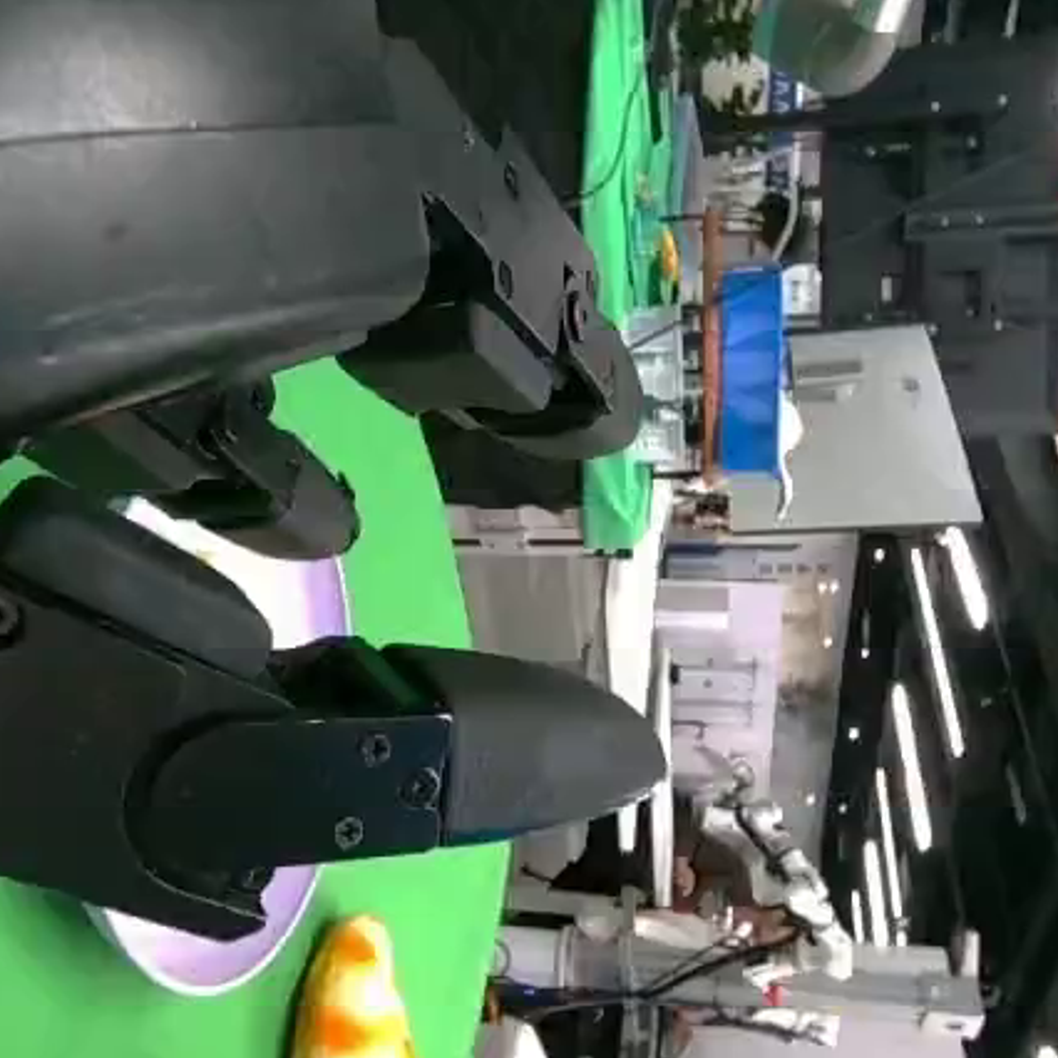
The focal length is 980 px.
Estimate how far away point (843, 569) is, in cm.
587.0
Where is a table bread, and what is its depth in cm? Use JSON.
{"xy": [351, 1031], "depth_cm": 42.5}
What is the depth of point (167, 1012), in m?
0.34
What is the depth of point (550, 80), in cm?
86.1
